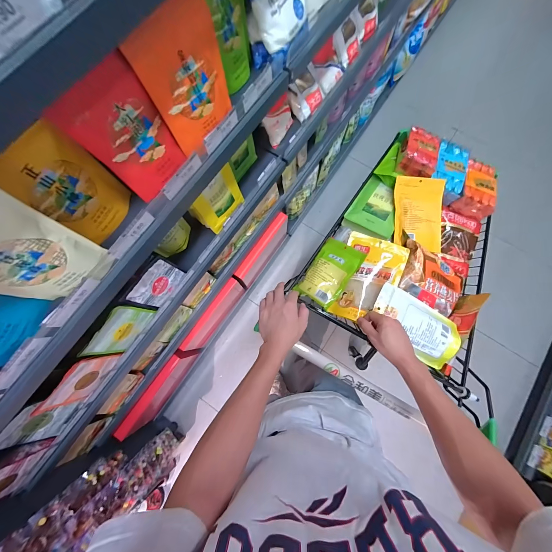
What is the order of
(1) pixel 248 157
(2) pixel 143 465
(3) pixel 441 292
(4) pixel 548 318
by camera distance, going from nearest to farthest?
(3) pixel 441 292 → (1) pixel 248 157 → (2) pixel 143 465 → (4) pixel 548 318

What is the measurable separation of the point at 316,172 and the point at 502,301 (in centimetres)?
139.5

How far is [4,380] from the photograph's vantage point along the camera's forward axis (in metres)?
0.392

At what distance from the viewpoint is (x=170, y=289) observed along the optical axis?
2.287ft

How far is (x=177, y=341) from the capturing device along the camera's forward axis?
0.962 metres

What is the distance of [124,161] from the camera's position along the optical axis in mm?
391

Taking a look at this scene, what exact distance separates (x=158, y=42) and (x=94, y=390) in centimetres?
77.8

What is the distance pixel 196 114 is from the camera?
0.429 meters

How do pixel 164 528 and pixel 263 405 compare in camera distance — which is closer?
pixel 164 528

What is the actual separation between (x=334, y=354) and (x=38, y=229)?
1.329 metres

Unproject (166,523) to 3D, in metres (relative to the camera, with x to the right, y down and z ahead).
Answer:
(-0.114, 0.258, 0.251)

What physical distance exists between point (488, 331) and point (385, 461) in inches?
64.45

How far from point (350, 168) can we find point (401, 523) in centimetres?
186.2

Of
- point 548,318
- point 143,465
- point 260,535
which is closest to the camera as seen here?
point 260,535

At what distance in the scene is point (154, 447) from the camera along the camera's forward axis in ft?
3.314

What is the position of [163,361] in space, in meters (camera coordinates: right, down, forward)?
(-0.443, 0.336, 0.947)

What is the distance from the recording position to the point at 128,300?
576mm

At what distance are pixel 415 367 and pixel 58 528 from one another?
3.050 feet

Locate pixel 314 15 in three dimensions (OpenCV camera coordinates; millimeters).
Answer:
(92, -620, 572)

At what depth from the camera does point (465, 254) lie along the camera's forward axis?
2.346ft

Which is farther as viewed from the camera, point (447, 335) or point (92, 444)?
point (92, 444)

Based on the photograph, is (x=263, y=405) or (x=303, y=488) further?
(x=263, y=405)

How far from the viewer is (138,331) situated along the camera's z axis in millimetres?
668
